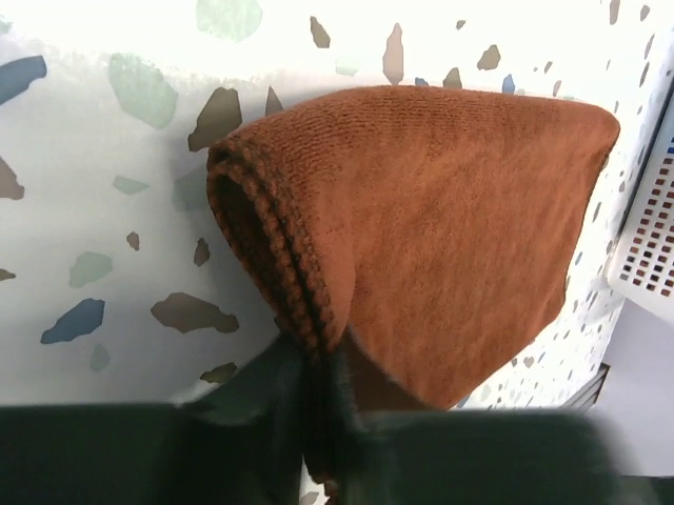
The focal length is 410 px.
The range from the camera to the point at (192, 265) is 0.123 m.
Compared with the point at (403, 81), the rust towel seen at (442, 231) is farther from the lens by 0.031 m.
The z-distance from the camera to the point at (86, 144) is 0.095 m.
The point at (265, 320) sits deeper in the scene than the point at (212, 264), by 0.022 m.
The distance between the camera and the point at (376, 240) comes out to 0.158 m.
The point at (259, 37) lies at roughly 0.115 m from the camera.
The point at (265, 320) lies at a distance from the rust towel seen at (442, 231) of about 0.091 m.
